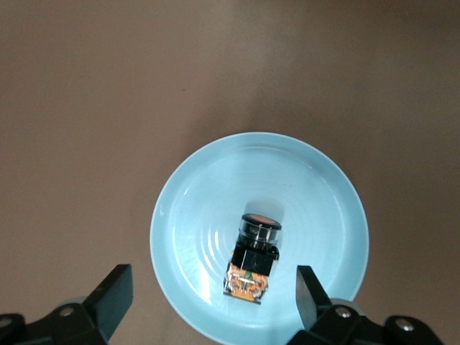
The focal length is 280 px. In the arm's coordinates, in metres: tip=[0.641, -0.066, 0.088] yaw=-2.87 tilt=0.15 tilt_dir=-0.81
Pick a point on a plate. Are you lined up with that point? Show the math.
Plate: at (186, 215)
Spot straight below the gripper: (228, 249)
Error right in the image: about -0.036 m
Error up in the image: about 0.031 m
Image right, in the arm's axes = (cos(yaw), sin(yaw)) = (cos(-2.87), sin(-2.87)) = (-0.963, -0.268)
Image up, in the arm's axes = (-sin(yaw), cos(yaw)) = (0.268, -0.963)
Move = error right * image right + error up * image up = -0.036 * (-0.963, -0.268) + 0.031 * (0.268, -0.963) = (0.043, -0.020) m
New position = tip + move = (0.641, -0.066) + (0.043, -0.020) = (0.684, -0.086) m
Length of the move = sqrt(0.043^2 + (-0.020)^2) = 0.047 m
Lined up (within 0.02 m)? 0.047 >= 0.02, so no
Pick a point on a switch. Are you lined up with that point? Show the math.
Switch: at (252, 252)
Spot straight below the gripper: (228, 249)
Error right in the image: about 0.023 m
Error up in the image: about 0.003 m
Image right, in the arm's axes = (cos(yaw), sin(yaw)) = (cos(-2.87), sin(-2.87)) = (-0.963, -0.268)
Image up, in the arm's axes = (-sin(yaw), cos(yaw)) = (0.268, -0.963)
Move = error right * image right + error up * image up = 0.023 * (-0.963, -0.268) + 0.003 * (0.268, -0.963) = (-0.021, -0.009) m
New position = tip + move = (0.641, -0.066) + (-0.021, -0.009) = (0.620, -0.075) m
Length of the move = sqrt((-0.021)^2 + (-0.009)^2) = 0.023 m
Lined up (within 0.02 m)? 0.023 >= 0.02, so no
